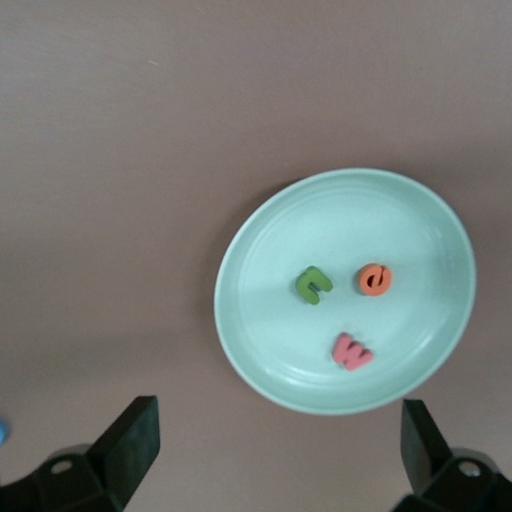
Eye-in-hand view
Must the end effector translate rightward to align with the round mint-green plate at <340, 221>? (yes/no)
Yes.
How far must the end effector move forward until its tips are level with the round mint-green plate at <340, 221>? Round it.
Approximately 0.15 metres.
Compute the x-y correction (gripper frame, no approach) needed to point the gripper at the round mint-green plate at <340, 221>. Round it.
Right: 0.03 metres, then up: 0.07 metres.
